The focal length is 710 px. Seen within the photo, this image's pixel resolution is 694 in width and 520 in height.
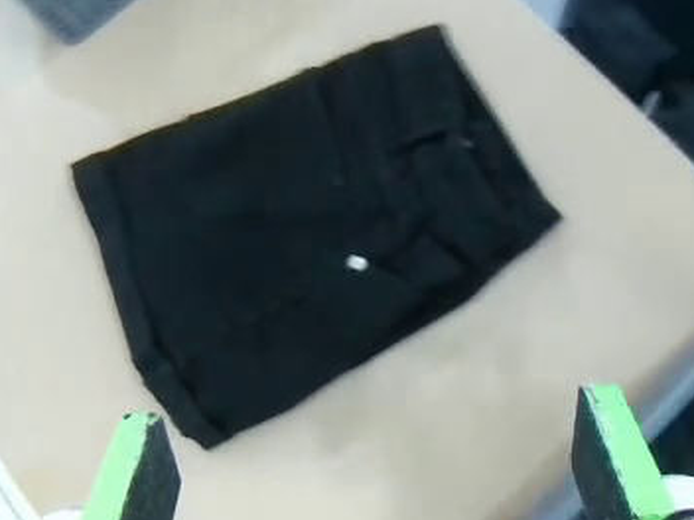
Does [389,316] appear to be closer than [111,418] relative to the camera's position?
Yes

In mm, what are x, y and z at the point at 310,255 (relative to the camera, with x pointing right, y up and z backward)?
(-26, 3, -515)

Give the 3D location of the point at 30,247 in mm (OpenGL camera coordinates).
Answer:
(-273, 9, -579)

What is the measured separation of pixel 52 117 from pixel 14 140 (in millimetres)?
42

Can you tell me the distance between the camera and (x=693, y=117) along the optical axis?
75.3cm

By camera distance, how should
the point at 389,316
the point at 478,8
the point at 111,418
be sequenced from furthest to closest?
the point at 478,8 → the point at 111,418 → the point at 389,316

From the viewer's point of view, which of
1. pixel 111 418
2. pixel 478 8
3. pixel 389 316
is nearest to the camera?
pixel 389 316

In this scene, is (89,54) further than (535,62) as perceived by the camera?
Yes

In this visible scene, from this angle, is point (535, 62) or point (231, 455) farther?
point (535, 62)

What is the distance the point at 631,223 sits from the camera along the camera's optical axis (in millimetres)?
533

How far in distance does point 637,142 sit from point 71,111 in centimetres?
48.9

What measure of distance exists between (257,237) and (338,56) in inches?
6.52

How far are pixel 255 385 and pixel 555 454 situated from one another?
224 mm

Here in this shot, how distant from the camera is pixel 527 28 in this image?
579mm

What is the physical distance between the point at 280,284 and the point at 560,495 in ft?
0.834

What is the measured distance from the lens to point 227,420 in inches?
19.69

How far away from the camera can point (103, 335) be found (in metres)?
0.555

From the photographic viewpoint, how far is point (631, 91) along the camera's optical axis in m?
0.811

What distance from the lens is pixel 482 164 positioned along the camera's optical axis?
50.6 cm

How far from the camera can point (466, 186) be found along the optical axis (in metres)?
0.496

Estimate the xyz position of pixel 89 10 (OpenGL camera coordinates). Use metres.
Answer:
(-0.234, 0.221, -0.591)

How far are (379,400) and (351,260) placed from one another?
10.6cm

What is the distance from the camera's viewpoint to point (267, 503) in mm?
515
